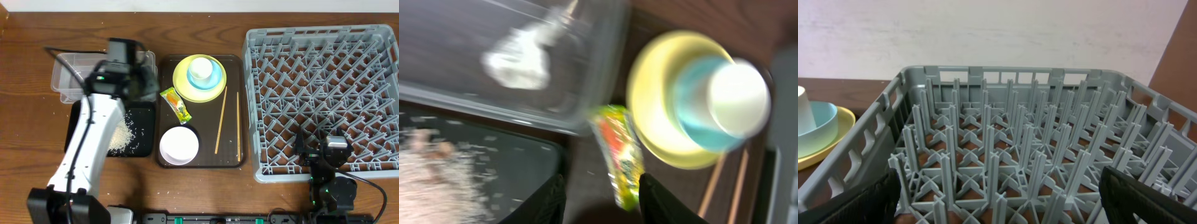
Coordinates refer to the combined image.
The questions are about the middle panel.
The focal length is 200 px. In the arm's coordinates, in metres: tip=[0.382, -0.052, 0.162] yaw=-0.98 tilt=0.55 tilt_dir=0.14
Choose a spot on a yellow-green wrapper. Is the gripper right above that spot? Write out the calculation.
Yellow-green wrapper: pixel (621, 155)
Spot straight below the gripper: (565, 142)
Gap right in the image ≈ 0.074 m
Gap up in the image ≈ -0.019 m
Image right, in the arm's axes = (cos(yaw), sin(yaw)) = (cos(-0.98), sin(-0.98)) = (0.557, -0.830)
Image up, in the arm's axes = (-sin(yaw), cos(yaw)) = (0.830, 0.557)
Move = gap right * image right + gap up * image up = 0.074 * (0.557, -0.830) + (-0.019) * (0.830, 0.557) = (0.025, -0.072) m
New position = tip + move = (0.382, -0.052) + (0.025, -0.072) = (0.407, -0.124) m
Length of the move = sqrt(0.025^2 + (-0.072)^2) = 0.076 m
Lined up (within 0.02 m)? 0.076 >= 0.02, so no
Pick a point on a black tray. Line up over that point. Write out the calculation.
Black tray: pixel (518, 168)
Spot straight below the gripper: (565, 142)
Gap right in the image ≈ -0.057 m
Gap up in the image ≈ -0.031 m
Image right, in the arm's axes = (cos(yaw), sin(yaw)) = (cos(-0.98), sin(-0.98)) = (0.557, -0.830)
Image up, in the arm's axes = (-sin(yaw), cos(yaw)) = (0.830, 0.557)
Move = gap right * image right + gap up * image up = -0.057 * (0.557, -0.830) + (-0.031) * (0.830, 0.557) = (-0.057, 0.030) m
New position = tip + move = (0.382, -0.052) + (-0.057, 0.030) = (0.325, -0.022) m
Length of the move = sqrt((-0.057)^2 + 0.030^2) = 0.064 m
Lined up to begin with (within 0.02 m)? 0.064 >= 0.02, so no
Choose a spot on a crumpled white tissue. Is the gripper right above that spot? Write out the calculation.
Crumpled white tissue: pixel (518, 59)
Spot straight below the gripper: (565, 142)
Gap right in the image ≈ -0.055 m
Gap up in the image ≈ 0.094 m
Image right, in the arm's axes = (cos(yaw), sin(yaw)) = (cos(-0.98), sin(-0.98)) = (0.557, -0.830)
Image up, in the arm's axes = (-sin(yaw), cos(yaw)) = (0.830, 0.557)
Move = gap right * image right + gap up * image up = -0.055 * (0.557, -0.830) + 0.094 * (0.830, 0.557) = (0.047, 0.098) m
New position = tip + move = (0.382, -0.052) + (0.047, 0.098) = (0.429, 0.046) m
Length of the move = sqrt(0.047^2 + 0.098^2) = 0.109 m
Lined up (within 0.02 m)? 0.109 >= 0.02, so no
